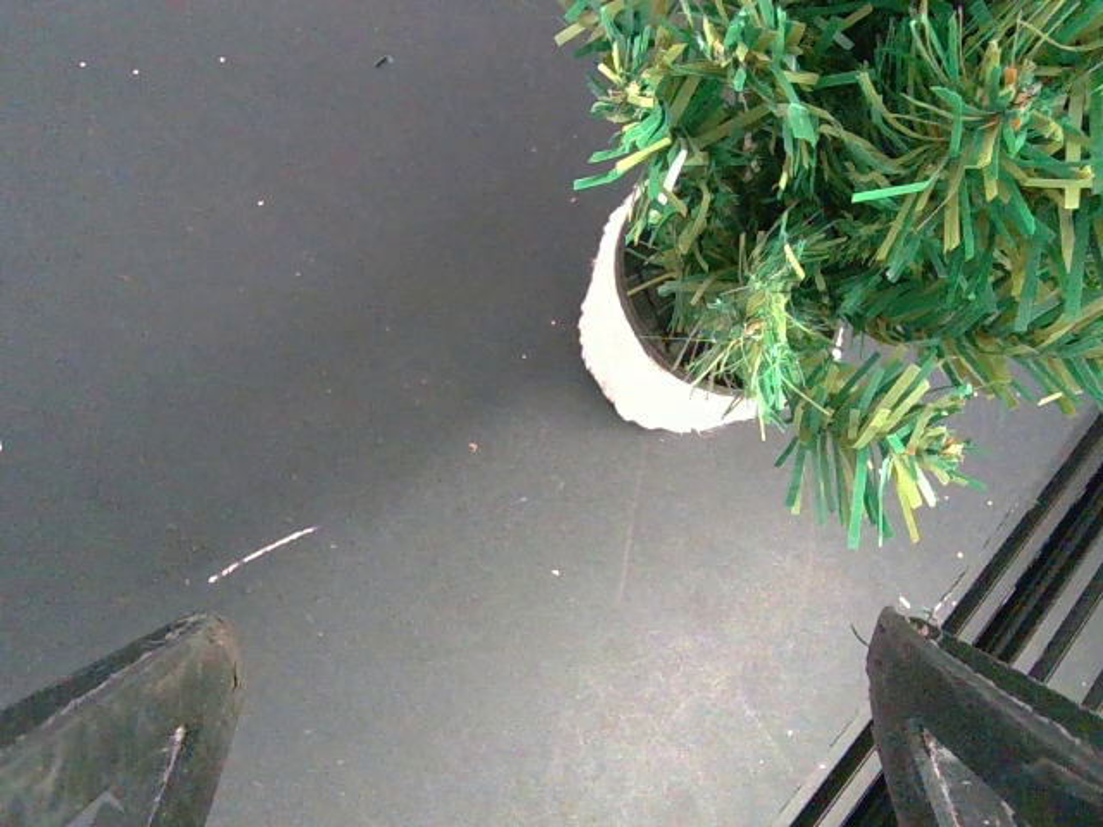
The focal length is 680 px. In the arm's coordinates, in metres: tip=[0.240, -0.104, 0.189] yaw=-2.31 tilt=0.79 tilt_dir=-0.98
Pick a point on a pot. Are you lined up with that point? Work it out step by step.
Pot: at (652, 395)
Spot straight below the gripper: (449, 642)
Error right in the image ≈ 0.069 m
Error up in the image ≈ 0.094 m
Image right, in the arm's axes = (cos(yaw), sin(yaw)) = (cos(-2.31), sin(-2.31)) = (-0.674, -0.739)
Image up, in the arm's axes = (-sin(yaw), cos(yaw)) = (0.739, -0.674)
Move = error right * image right + error up * image up = 0.069 * (-0.674, -0.739) + 0.094 * (0.739, -0.674) = (0.023, -0.114) m
New position = tip + move = (0.240, -0.104) + (0.023, -0.114) = (0.263, -0.218) m
Distance to move = sqrt(0.023^2 + (-0.114)^2) = 0.116 m
Lined up (within 0.02 m)? 0.116 >= 0.02, so no
